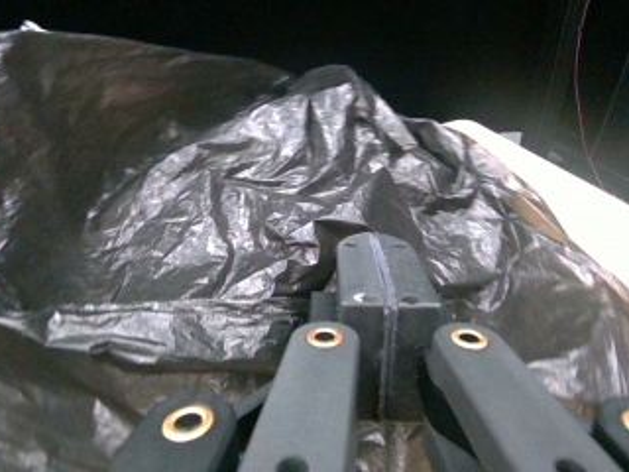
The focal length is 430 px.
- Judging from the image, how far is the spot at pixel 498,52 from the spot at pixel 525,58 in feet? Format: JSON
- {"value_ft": 0.4}
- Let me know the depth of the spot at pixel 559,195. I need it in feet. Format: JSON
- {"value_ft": 1.7}
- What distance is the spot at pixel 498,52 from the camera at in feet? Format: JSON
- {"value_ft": 4.5}
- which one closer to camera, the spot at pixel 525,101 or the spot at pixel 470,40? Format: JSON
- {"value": "spot at pixel 470,40"}
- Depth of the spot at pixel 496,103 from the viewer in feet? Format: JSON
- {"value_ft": 4.9}
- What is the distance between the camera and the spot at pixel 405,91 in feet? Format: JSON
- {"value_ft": 4.4}
